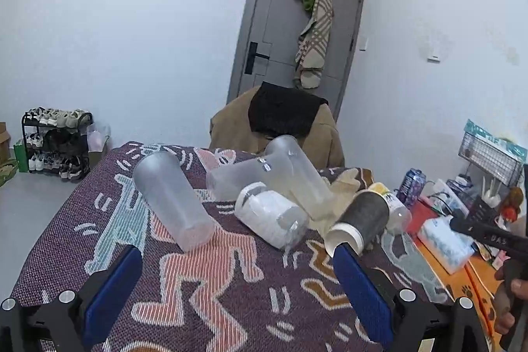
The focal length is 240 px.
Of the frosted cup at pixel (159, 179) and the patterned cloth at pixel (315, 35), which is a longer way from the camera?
the patterned cloth
